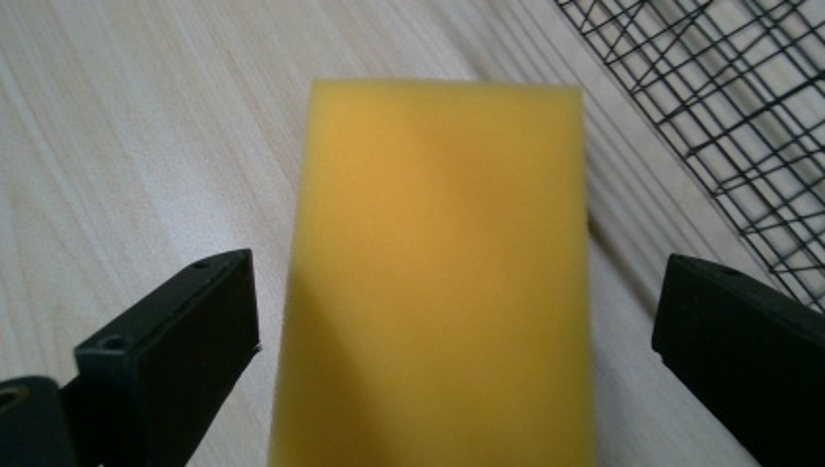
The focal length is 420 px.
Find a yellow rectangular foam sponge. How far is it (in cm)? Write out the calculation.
Pixel: (436, 283)
Endpoints: (290, 273), (586, 273)
Span in pixels = 586 − 290 = 296 px
Real span ≈ 6.9 cm
Distance from the camera = focal length × real span / span in pixels = 420 × 6.9 / 296 = 9.8 cm
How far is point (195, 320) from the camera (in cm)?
6.4
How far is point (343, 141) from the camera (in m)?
0.105
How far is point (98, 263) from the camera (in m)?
0.133
